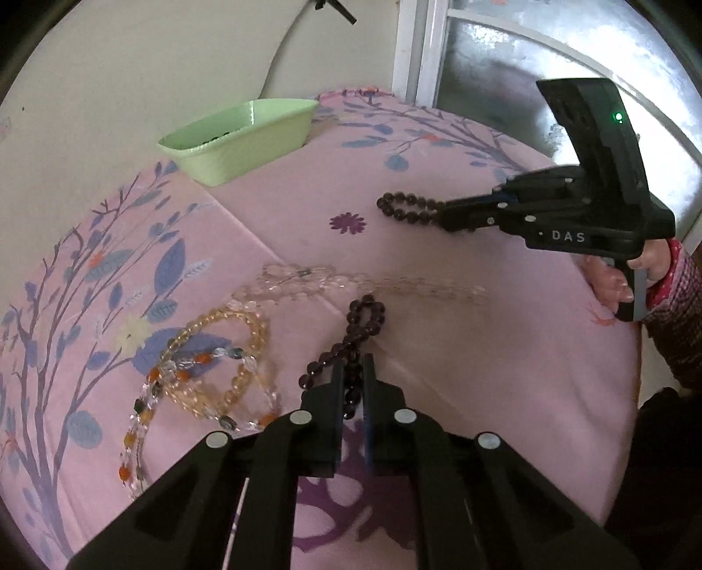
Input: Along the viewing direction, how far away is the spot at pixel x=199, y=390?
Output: Roughly 12.1 centimetres.
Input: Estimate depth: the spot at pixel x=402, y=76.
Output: The spot at pixel x=402, y=76 sits about 48.4 centimetres away.
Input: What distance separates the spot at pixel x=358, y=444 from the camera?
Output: Looks like 11.1 centimetres.
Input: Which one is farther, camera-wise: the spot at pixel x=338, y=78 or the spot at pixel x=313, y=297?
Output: The spot at pixel x=338, y=78 is further.
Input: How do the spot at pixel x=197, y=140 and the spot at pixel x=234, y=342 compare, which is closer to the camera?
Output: The spot at pixel x=234, y=342, I think.
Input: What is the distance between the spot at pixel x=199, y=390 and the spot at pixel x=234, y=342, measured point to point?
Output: Straight line: 3.4 centimetres.
